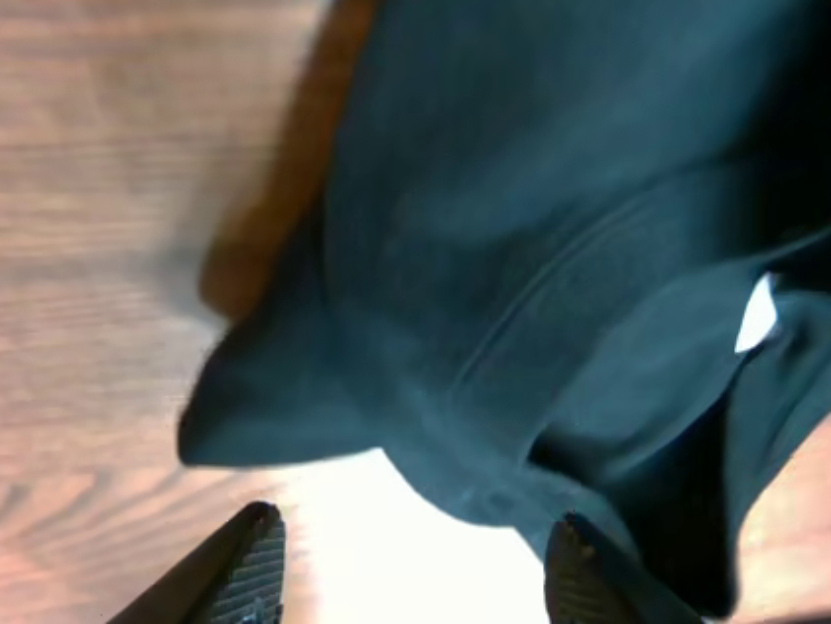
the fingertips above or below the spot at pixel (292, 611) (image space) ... above
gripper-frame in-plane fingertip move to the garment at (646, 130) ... 2 inches to the right / 2 inches up
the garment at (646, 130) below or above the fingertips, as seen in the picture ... above
